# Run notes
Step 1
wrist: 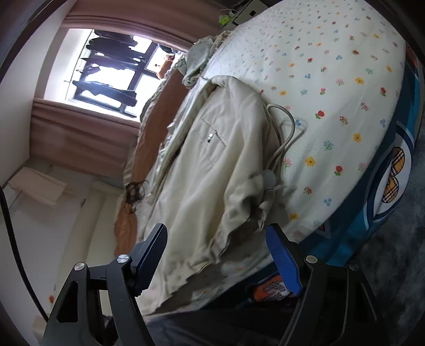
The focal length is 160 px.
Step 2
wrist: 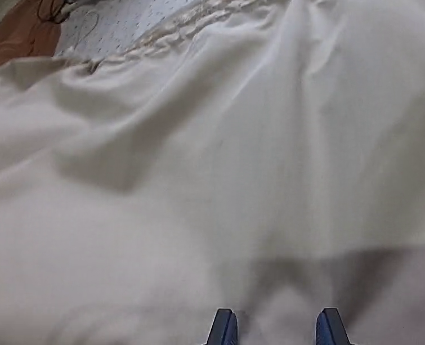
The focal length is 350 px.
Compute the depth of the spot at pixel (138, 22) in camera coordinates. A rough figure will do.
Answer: 48 cm
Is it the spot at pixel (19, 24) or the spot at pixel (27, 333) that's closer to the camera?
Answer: The spot at pixel (27, 333)
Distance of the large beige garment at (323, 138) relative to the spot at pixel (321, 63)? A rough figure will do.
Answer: 6 cm
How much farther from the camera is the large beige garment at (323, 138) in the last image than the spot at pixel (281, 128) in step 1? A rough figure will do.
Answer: 3 cm
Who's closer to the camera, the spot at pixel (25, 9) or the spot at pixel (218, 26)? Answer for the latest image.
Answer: The spot at pixel (218, 26)
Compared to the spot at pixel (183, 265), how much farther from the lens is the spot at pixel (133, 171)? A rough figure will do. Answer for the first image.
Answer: 92 cm
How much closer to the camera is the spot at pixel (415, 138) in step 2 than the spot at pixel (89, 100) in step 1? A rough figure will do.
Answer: 175 cm
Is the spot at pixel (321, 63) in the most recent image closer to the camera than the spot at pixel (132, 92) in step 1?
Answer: Yes
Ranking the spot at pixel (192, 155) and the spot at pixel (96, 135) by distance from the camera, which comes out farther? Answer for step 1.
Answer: The spot at pixel (96, 135)
